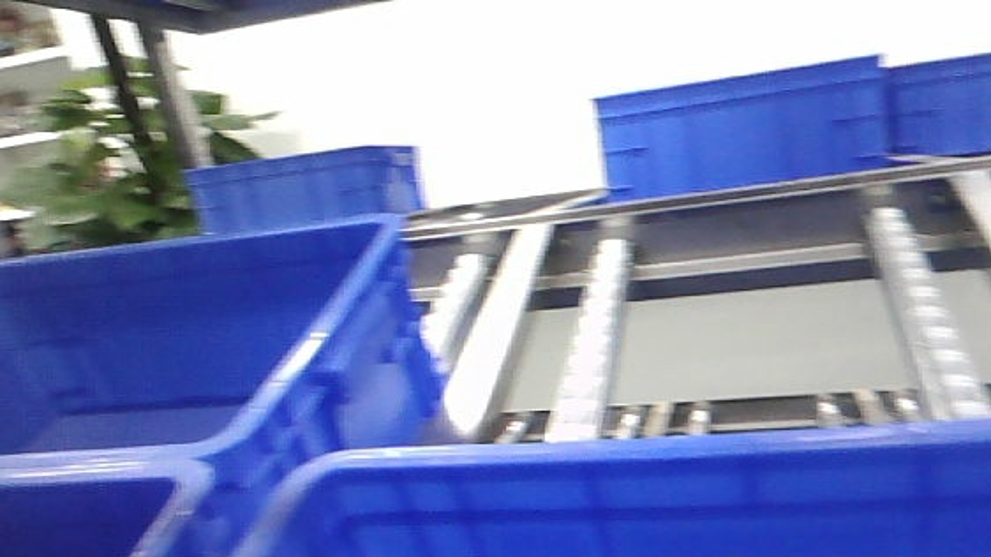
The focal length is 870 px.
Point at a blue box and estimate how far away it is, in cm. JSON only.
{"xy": [799, 122], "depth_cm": 132.4}
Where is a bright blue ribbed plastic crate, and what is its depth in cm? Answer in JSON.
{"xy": [101, 554], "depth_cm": 48.2}
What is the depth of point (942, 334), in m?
0.72
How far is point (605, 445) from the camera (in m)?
0.39
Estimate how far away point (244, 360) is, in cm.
80.0
